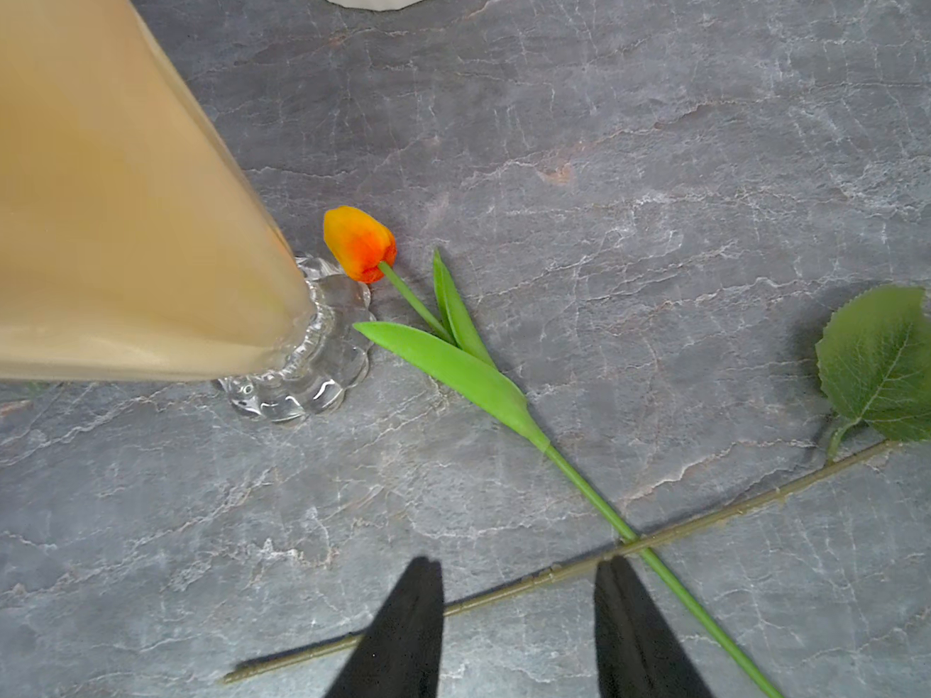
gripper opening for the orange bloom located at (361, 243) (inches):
1.5
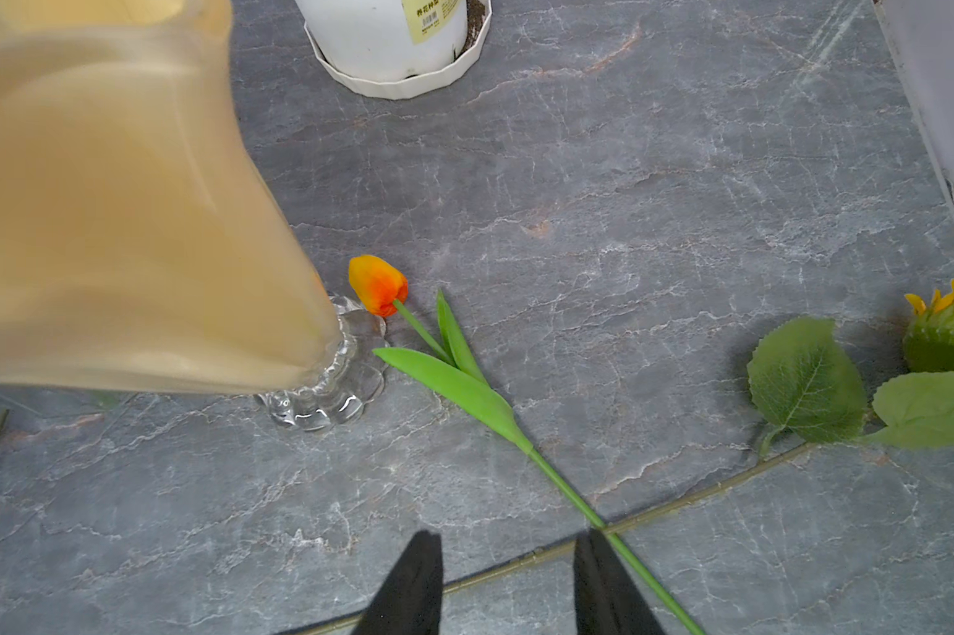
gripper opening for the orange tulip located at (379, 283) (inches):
1.6
